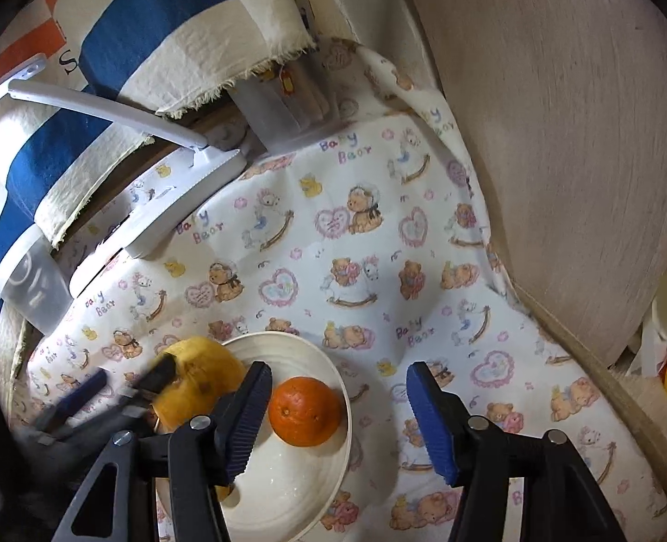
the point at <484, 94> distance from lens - 15.0 cm
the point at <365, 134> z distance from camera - 21.0 cm
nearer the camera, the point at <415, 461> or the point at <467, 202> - The point at <415, 461>
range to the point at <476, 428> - 6.4 cm
